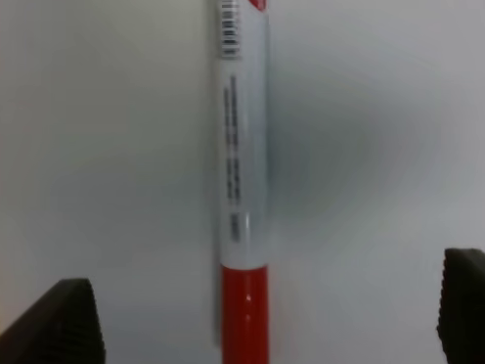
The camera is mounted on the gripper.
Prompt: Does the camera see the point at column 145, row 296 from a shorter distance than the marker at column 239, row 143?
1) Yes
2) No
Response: 2

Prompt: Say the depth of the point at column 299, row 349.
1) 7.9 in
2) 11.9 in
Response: 1

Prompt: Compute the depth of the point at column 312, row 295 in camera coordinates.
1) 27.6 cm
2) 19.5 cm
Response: 2

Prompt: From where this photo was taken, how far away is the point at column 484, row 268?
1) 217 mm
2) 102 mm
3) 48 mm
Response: 2

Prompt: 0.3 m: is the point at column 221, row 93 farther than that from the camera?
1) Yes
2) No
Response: 2

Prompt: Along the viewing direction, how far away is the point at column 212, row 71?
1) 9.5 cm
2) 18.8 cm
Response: 2

